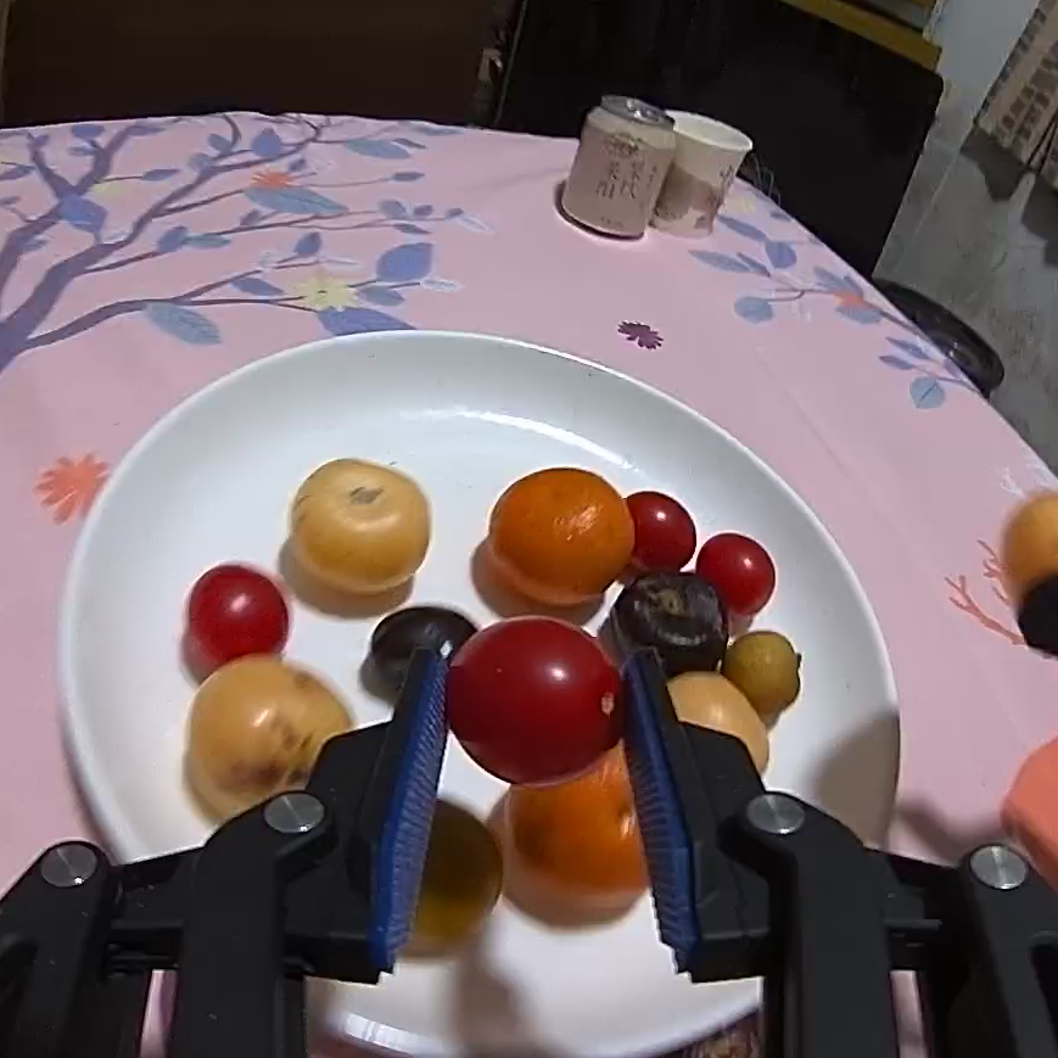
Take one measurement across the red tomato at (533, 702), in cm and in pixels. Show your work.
True size ≈ 2.8 cm
Edge pixels: (533, 616), (533, 784)
Size in the image = 784 − 616 = 168 px
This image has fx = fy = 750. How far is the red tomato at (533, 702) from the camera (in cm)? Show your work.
Distance = focal length × true size / size in the image = 750 × 2.8 / 168 = 12.5 cm
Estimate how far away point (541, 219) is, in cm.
49.5
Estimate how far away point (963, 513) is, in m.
0.37
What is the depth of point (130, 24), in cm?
91.1
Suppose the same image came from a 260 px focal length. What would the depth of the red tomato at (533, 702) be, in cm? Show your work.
Distance = focal length × true size / size in the image = 260 × 2.8 / 168 = 4.3 cm
